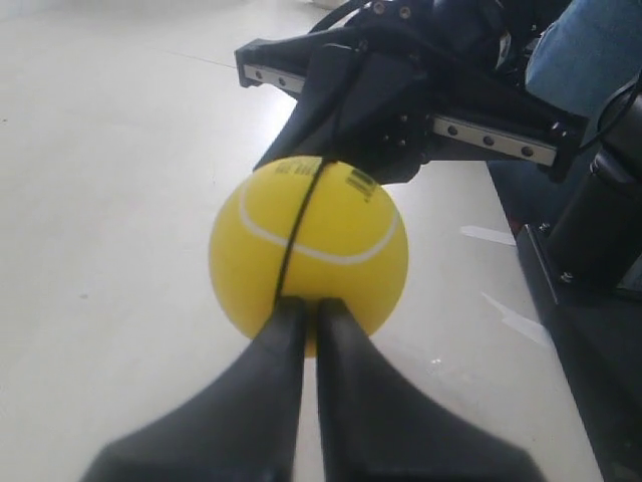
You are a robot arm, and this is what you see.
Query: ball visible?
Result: Yes.
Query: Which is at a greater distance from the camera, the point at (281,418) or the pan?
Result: No pan visible.
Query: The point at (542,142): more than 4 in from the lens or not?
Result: Yes.
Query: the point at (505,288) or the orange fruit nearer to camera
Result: No orange fruit in this image.
